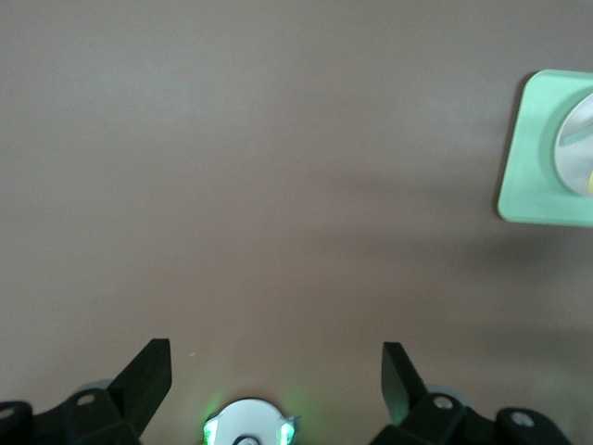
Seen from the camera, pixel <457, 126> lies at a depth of 0.635 m.
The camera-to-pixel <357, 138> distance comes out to 0.631 m.
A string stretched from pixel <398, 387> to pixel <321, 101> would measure 0.557 m.
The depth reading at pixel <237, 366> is 0.729 m.
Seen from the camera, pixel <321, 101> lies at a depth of 0.612 m.
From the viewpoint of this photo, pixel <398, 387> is 0.124 m away.
